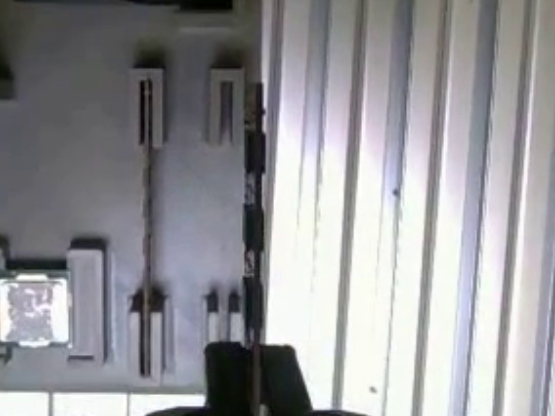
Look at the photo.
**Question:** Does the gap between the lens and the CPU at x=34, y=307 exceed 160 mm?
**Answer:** yes

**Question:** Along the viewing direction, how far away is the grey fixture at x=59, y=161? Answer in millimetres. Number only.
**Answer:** 358

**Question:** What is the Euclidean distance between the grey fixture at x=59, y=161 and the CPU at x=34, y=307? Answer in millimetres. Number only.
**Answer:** 69

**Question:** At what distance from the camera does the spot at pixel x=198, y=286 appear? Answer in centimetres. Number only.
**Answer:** 37.5

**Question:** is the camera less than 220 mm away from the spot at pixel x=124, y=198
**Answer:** no

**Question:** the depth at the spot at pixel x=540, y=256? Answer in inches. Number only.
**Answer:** 15.5

